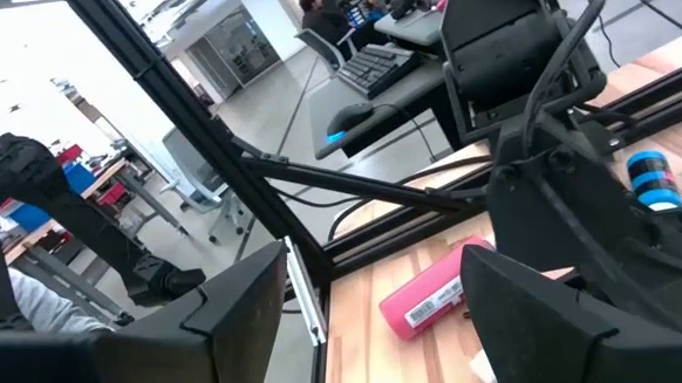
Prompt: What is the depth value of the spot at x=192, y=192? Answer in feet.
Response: 10.6

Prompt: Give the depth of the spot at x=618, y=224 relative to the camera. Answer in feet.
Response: 0.6

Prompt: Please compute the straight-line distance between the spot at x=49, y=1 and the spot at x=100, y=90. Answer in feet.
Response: 2.6

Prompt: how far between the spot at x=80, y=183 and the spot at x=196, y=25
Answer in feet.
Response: 9.0

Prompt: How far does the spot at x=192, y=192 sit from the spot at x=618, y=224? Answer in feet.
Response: 11.0

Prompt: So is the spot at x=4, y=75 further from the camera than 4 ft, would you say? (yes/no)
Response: yes

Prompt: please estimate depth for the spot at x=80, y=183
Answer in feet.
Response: 10.0

